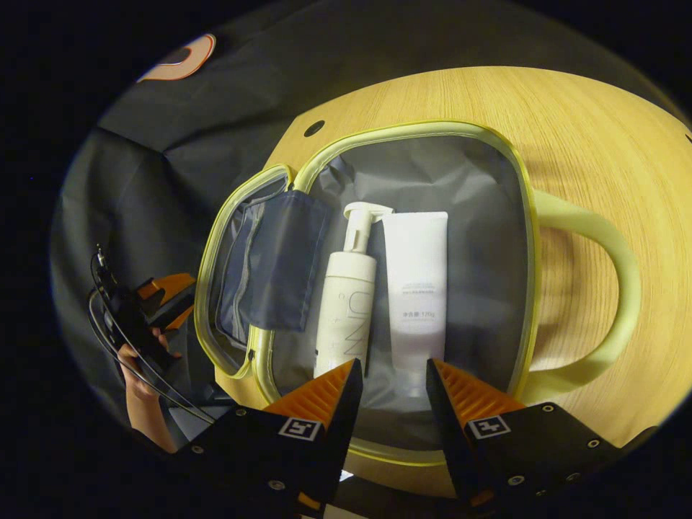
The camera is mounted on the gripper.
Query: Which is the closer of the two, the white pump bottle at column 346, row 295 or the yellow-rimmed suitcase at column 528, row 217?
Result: the yellow-rimmed suitcase
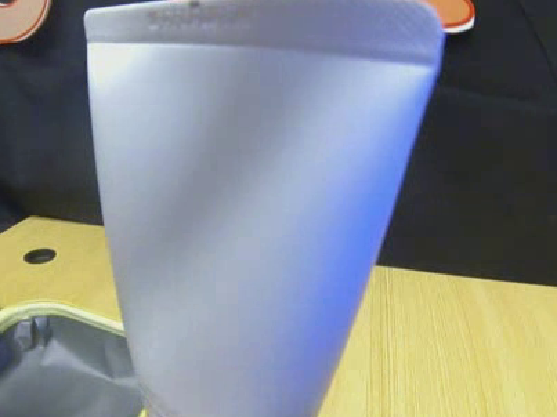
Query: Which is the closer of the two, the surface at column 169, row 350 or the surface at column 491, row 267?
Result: the surface at column 169, row 350
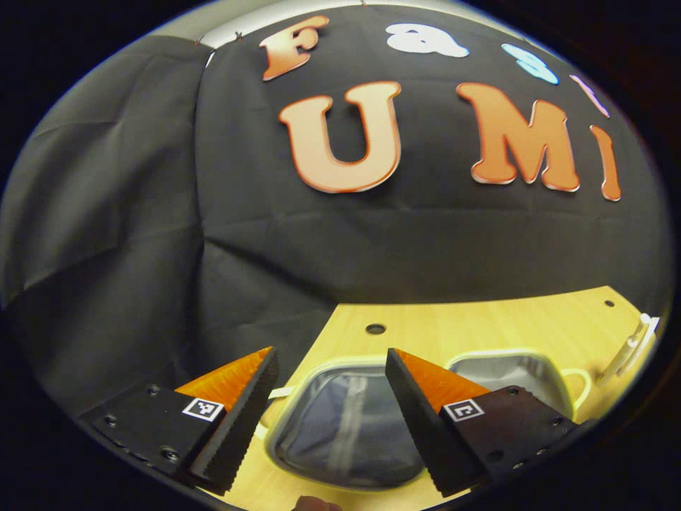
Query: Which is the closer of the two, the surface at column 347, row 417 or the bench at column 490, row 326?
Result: the surface at column 347, row 417
